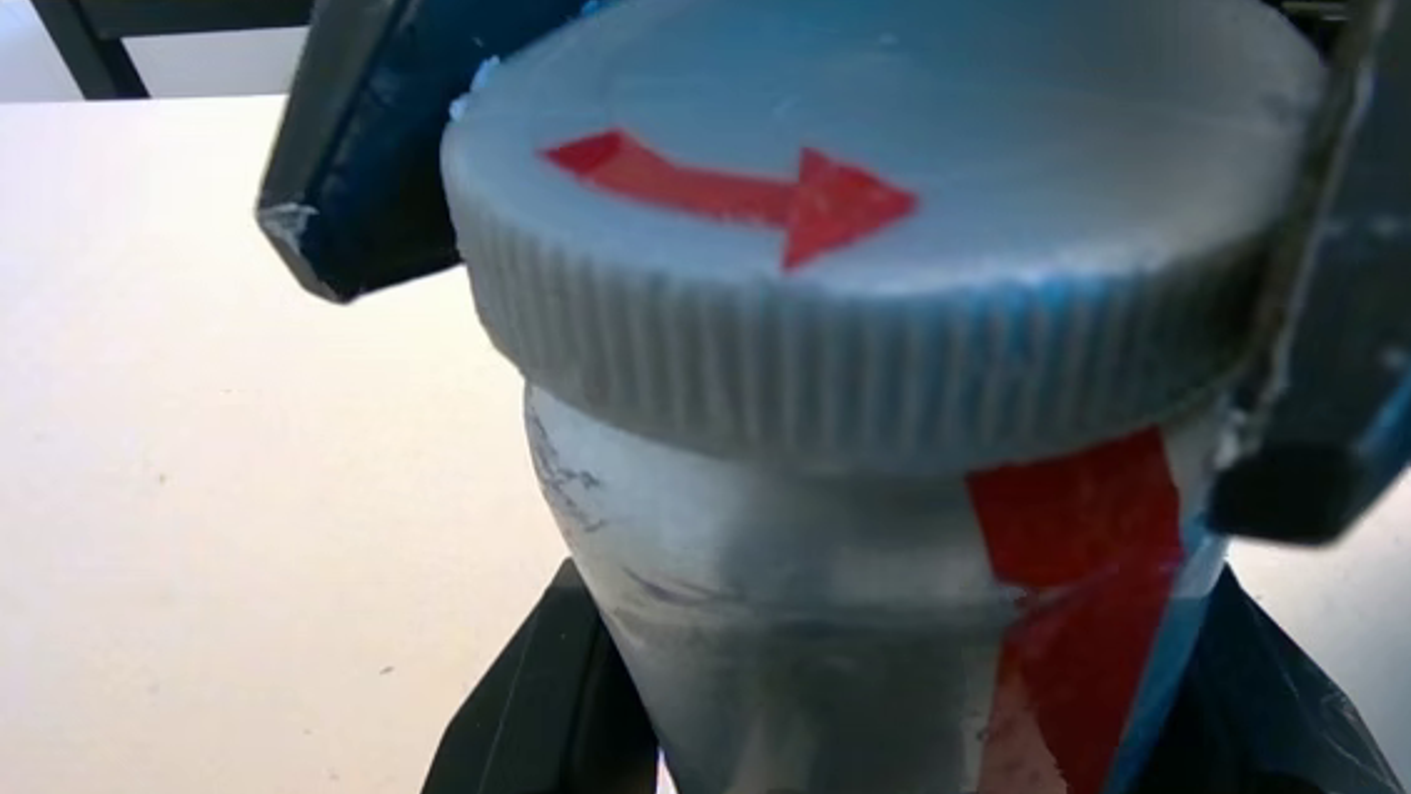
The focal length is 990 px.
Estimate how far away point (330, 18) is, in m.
0.075
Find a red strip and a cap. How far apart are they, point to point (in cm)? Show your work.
Red strip: pixel (1085, 525), depth ≈ 6.0 cm
Cap: pixel (880, 200), depth ≈ 5.4 cm
Gap in the image plane ≈ 2.2 cm
Depth gap = 6.0 - 5.4 = 0.6 cm
Total distance = √(gap in the image plane² + depth gap²) = √(2.2² + 0.6²) = 2.3 cm
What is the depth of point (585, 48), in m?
0.070
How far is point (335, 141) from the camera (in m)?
0.074
